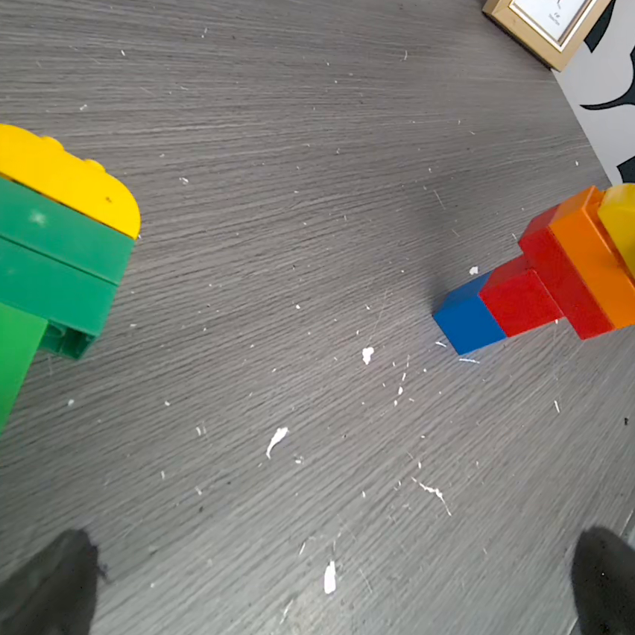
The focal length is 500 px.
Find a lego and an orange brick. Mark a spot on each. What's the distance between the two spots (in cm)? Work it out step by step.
Lego: pixel (519, 299), depth ≈ 28.4 cm
Orange brick: pixel (578, 231), depth ≈ 24.8 cm
Offset in the image plane ≈ 3.6 cm
Depth offset = 28.4 − 24.8 = 3.6 cm
Distance = √(offset in the image plane² + depth offset²) = √(3.6² + 3.6²) = 5.1 cm
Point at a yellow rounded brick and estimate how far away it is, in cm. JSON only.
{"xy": [27, 156], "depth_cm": 17.4}
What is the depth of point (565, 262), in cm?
25.8
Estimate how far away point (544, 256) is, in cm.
26.3
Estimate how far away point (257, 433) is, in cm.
22.4
